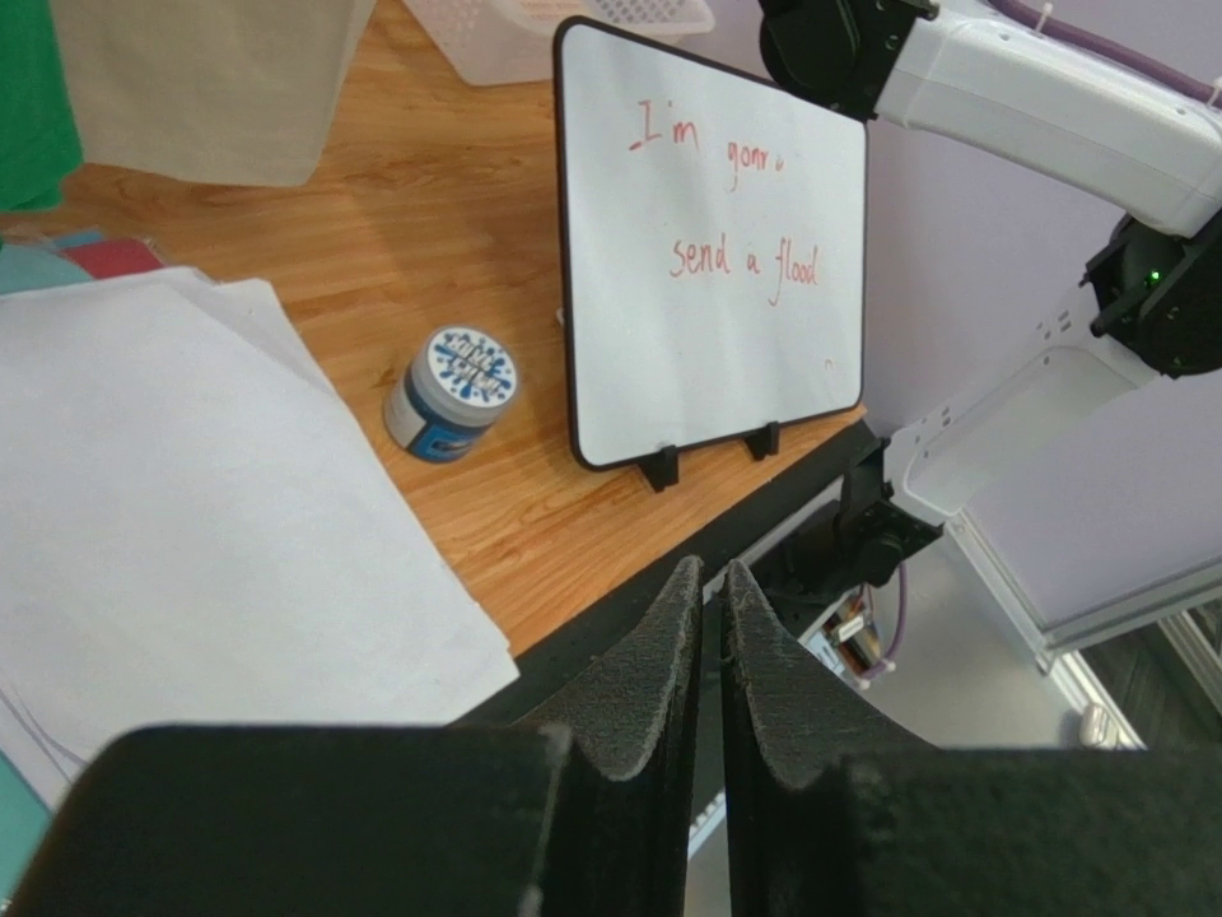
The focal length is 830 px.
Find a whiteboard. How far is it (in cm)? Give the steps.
Position in the image: (712, 170)
Edge pixels: (709, 63), (722, 439)
Size in the image = sqrt((722 - 709)^2 + (439 - 63)^2) = 376 px
True size: about 29.3 cm
Distance from the camera = focal length * true size / size in the image = 830 * 29.3 / 376 = 64.7 cm
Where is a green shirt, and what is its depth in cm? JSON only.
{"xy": [10, 154], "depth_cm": 33.3}
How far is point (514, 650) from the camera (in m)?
0.520
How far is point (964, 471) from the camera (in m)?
0.577
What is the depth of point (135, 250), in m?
0.477
